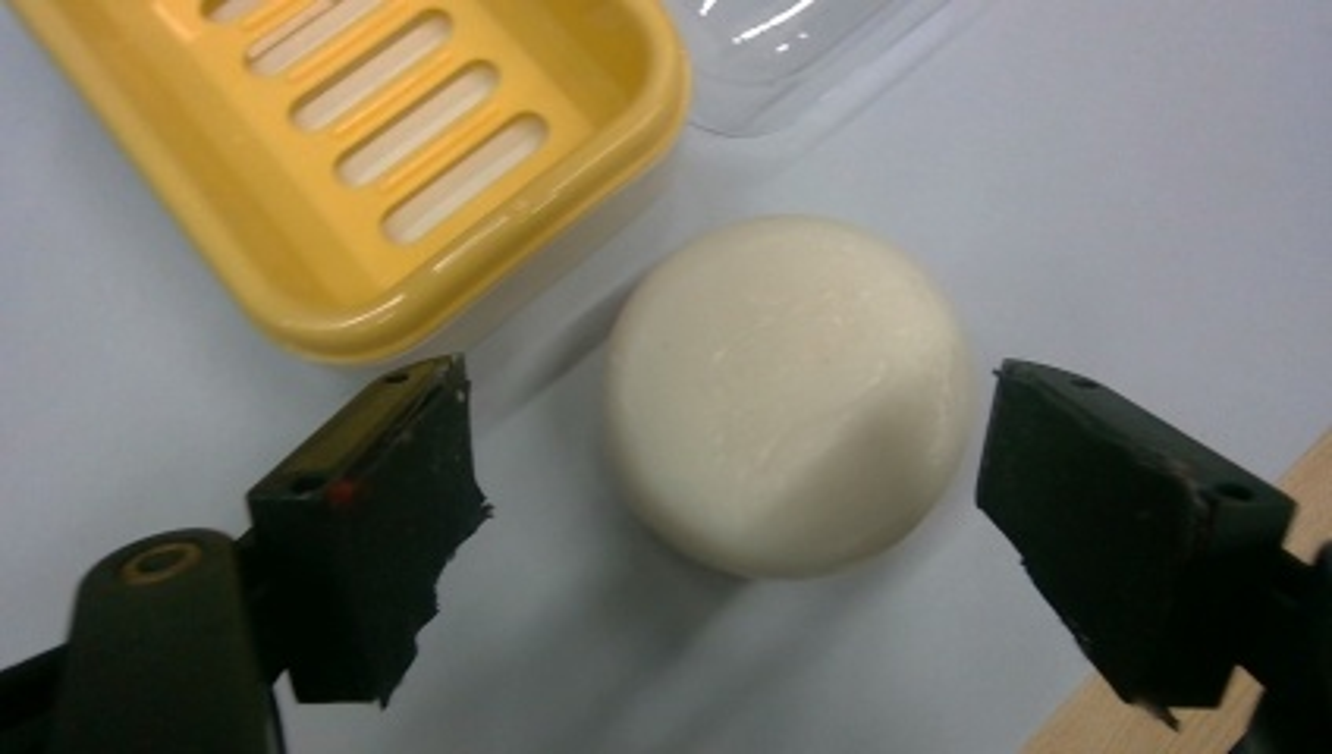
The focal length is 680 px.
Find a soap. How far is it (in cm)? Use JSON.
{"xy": [786, 391], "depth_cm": 11.3}
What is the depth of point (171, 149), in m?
0.121
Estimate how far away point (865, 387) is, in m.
0.113
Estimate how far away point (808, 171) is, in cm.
15.9
